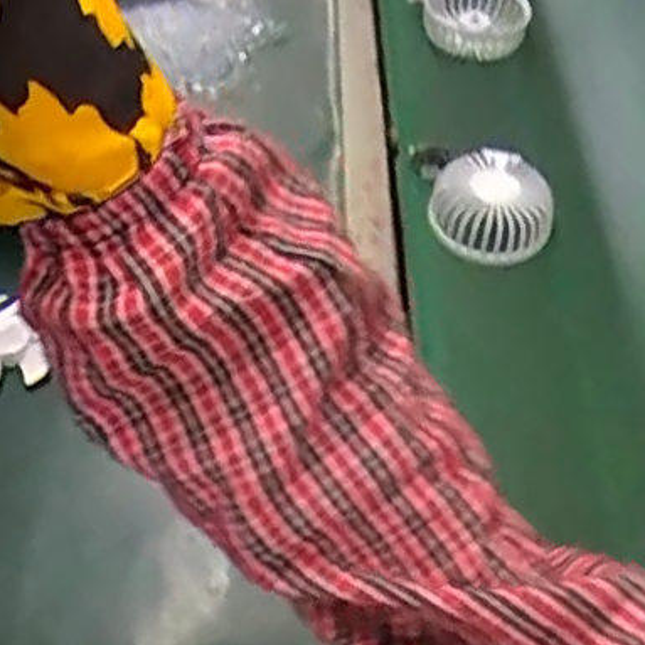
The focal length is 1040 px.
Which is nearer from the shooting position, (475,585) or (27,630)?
(475,585)

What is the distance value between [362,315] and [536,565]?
0.121 metres

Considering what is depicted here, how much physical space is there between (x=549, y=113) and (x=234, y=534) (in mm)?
602

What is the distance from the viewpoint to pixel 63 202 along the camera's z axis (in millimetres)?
322

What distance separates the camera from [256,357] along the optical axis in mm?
370

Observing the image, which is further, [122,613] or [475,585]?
[122,613]

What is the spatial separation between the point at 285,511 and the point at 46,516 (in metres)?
0.240

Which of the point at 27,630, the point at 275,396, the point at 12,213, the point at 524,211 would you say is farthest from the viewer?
the point at 524,211

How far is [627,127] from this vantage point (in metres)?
1.060

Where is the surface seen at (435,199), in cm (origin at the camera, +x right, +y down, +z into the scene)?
(8.4, -9.1, 76.9)

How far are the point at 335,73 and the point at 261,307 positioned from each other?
54.0 cm

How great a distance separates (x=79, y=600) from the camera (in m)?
0.546

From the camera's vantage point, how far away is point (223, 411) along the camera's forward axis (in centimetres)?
37.2

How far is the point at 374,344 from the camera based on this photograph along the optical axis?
389 mm

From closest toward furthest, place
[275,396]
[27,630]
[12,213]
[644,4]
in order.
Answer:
[12,213] < [275,396] < [27,630] < [644,4]

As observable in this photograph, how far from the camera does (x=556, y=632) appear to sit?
378 mm

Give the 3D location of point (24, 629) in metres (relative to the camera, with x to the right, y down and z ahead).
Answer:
(-0.153, 0.158, 0.535)

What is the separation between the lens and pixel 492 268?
0.726m

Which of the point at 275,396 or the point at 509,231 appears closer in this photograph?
the point at 275,396

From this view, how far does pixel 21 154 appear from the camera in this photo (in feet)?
1.030

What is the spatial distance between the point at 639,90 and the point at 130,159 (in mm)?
866

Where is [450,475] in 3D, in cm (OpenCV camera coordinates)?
(4.9, 5.8, 39.3)

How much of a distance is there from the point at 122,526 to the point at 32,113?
1.044 ft
